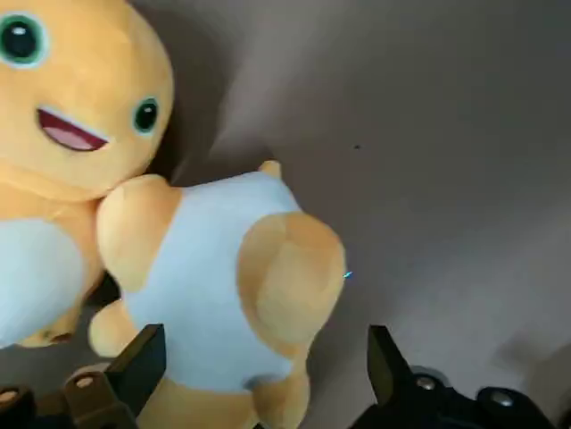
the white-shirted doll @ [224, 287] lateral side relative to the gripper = left
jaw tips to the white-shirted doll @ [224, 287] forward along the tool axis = 3.2 cm
